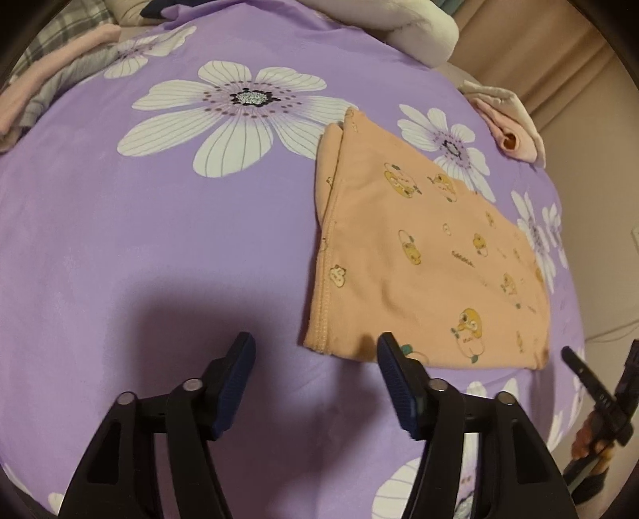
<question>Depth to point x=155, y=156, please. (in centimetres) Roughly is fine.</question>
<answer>Estimated at 14 cm.</answer>
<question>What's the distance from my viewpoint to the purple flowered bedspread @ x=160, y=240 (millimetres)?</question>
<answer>Depth: 122 mm.</answer>
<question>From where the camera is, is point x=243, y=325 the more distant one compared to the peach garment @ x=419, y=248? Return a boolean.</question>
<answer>False</answer>
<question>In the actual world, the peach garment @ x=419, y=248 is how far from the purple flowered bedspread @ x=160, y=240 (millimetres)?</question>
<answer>Just about 179 mm.</answer>
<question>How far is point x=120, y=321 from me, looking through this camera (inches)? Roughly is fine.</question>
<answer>4 in from the camera.</answer>
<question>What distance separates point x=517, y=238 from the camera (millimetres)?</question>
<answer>Close to 293 mm.</answer>
